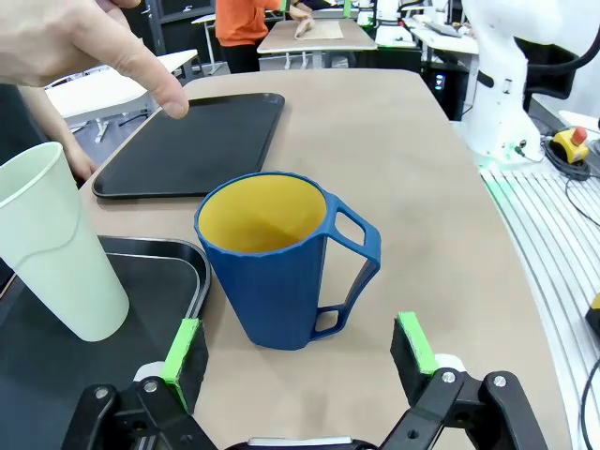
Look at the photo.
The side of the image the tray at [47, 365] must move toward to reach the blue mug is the right.
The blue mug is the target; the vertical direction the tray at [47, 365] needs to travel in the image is up.
